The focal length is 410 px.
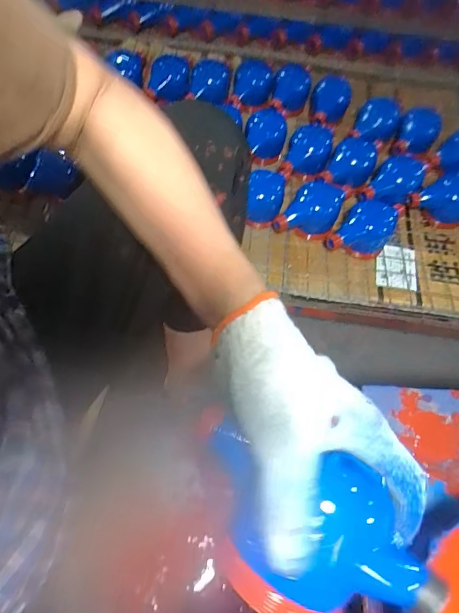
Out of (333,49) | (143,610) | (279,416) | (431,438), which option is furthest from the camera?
(333,49)

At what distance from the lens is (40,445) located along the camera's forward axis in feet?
1.050

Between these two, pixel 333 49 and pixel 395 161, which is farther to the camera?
pixel 333 49

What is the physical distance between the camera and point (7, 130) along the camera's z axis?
0.229 meters

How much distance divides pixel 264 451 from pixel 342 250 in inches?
23.05

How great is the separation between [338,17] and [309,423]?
111.6 cm

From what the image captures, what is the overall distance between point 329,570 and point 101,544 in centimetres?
51.3

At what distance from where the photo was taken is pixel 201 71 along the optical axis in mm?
875

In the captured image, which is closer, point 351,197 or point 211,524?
point 211,524

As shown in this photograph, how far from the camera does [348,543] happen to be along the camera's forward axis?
21.5cm

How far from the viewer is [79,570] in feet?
1.938

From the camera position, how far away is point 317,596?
208mm

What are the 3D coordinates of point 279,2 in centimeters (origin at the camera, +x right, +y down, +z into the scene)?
(12.6, -76.9, 104.8)

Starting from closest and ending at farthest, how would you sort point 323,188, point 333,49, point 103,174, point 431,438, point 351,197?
point 103,174, point 431,438, point 323,188, point 351,197, point 333,49

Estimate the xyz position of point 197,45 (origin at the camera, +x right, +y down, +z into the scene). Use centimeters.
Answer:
(-8.7, -70.1, 111.2)

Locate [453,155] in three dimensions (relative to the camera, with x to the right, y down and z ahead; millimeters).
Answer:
(428, -288, 790)

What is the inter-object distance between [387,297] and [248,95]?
0.550 metres

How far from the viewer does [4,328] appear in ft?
1.190

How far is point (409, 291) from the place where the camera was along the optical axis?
0.697 meters

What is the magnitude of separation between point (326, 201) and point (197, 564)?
0.596 metres

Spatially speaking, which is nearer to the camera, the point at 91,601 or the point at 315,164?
the point at 91,601

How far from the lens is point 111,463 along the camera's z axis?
66.6 cm

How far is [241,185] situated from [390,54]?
867 millimetres
